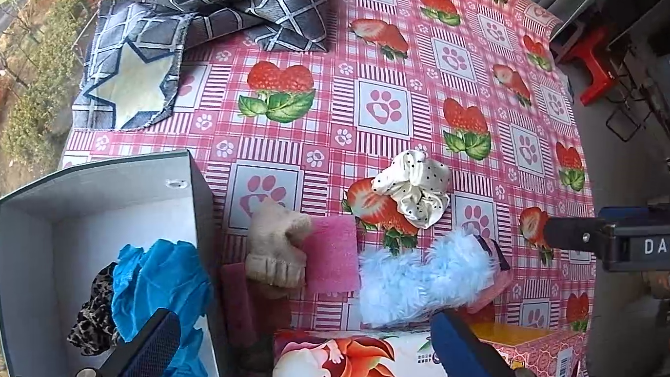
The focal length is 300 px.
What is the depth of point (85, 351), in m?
0.200
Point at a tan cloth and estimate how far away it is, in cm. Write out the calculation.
Location: (276, 262)
Opposite edges: (272, 284), (283, 206)
Size in pixels = sqrt((283 - 272)^2 + (284 - 206)^2) = 79 px
True size ≈ 6.4 cm
Distance from the camera = focal length * true size / size in pixels = 300 * 6.4 / 79 = 24.3 cm
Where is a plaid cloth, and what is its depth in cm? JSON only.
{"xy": [175, 6], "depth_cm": 26.3}
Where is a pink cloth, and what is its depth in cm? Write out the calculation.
Location: (330, 246)
Opposite edges: (326, 216), (332, 293)
Size in pixels = sqrt((332 - 326)^2 + (293 - 216)^2) = 77 px
True size ≈ 6.9 cm
Distance from the camera = focal length * true size / size in pixels = 300 * 6.9 / 77 = 26.9 cm
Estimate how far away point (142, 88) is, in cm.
28.1
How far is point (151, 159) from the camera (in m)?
0.190
